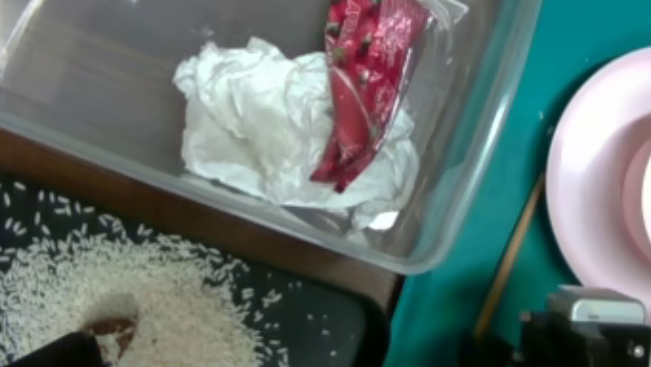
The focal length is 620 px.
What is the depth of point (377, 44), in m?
0.35
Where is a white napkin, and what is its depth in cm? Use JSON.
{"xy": [256, 134], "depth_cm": 33.9}
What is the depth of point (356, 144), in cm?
34.2
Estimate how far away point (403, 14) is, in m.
0.36
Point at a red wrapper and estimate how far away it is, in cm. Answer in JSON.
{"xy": [375, 16], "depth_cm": 36.0}
